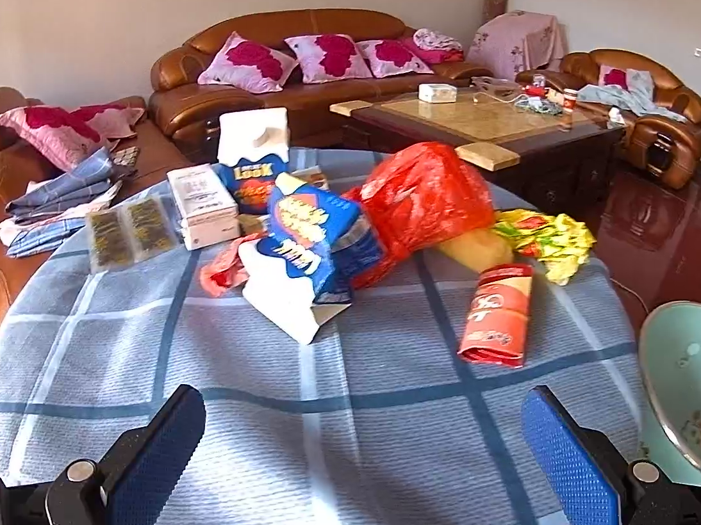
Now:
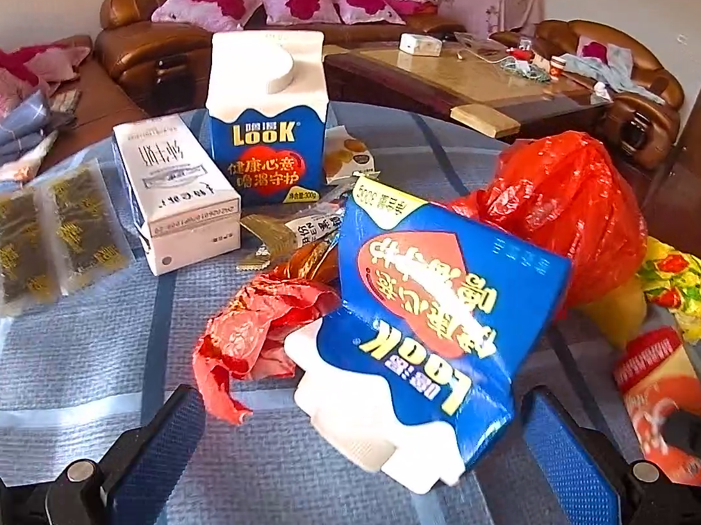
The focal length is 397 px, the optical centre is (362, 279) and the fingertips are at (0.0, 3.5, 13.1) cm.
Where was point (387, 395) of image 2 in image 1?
[284, 266]
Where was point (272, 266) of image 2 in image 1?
[246, 237]
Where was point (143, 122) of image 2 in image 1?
[187, 168]
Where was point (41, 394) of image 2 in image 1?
[117, 304]
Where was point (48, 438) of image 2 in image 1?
[117, 322]
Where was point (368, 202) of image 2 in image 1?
[281, 184]
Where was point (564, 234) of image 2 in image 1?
[408, 206]
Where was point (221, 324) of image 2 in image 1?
[217, 260]
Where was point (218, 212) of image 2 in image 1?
[225, 213]
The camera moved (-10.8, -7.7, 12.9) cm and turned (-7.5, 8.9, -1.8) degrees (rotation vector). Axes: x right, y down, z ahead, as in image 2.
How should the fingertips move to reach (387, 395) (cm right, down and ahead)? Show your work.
Match in image 1: (284, 266)
Lens distortion: small
With the camera's turn undone = (284, 266) rotated by (7.5, -8.9, 1.8) degrees = (217, 208)
Shift in y = 208 - 395 = -187 px
Pixels from centre = 208 - 279 = -71 px
Depth = (focal length * move down - pixels from centre * move ahead) / shift = (397 * (-7.7) - (-71) * 12.9) / (-187) = (-3056.9 - (-915.9)) / (-187) = -2141 / (-187) = 11.4 cm
Right of the camera ~ 0.8 cm
Down from the camera ~ 3.5 cm
Offset = (right, down, depth) - fingertips = (0.8, 3.5, 11.4) - (0.0, 3.5, 13.1) = (0.8, 0.0, -1.7) cm
Between the fingers? yes
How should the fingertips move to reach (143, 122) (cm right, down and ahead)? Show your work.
Match in image 1: (187, 168)
Lens distortion: too large to triangulate
Estimated depth ~ 24.2 cm
Right of the camera ~ -16.0 cm
Down from the camera ~ -11.5 cm
Offset = (right, down, depth) - fingertips = (-16.0, -11.5, 24.2) - (0.0, 3.5, 13.1) = (-16.0, -15.0, 11.1) cm
Between the fingers? no
